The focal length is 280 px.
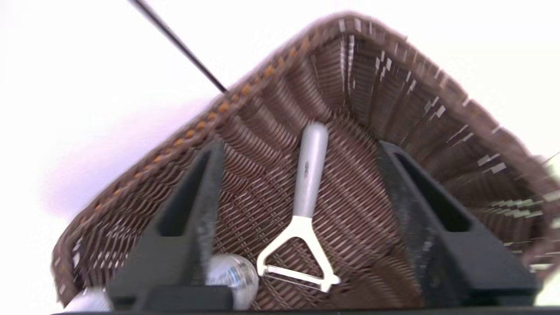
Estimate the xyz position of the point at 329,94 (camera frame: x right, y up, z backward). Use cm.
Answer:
(4.6, 5.9, -25.7)

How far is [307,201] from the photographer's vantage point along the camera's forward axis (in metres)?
0.267

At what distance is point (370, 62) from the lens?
0.691 feet

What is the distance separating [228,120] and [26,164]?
12.5 centimetres

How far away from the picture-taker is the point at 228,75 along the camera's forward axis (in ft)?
0.651

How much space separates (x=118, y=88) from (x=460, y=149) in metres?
0.212

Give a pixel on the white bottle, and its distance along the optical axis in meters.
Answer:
[232, 276], 0.228 meters

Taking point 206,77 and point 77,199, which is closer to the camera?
point 206,77

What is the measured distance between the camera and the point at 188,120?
0.211 m

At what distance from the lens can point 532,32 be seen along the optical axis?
0.898 feet

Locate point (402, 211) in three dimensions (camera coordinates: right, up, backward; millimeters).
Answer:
(46, -19, -105)

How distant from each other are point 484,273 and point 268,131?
19.5cm

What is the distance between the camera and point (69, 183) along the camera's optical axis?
7.70 inches

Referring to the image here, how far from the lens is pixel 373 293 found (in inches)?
8.55

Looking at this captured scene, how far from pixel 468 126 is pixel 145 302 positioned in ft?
0.604

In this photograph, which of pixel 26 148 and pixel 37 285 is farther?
pixel 37 285

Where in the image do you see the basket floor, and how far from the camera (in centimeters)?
[356,195], 26.5 centimeters

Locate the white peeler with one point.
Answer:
[306,183]

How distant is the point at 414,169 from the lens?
4.25 inches

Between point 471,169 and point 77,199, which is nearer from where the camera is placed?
point 471,169
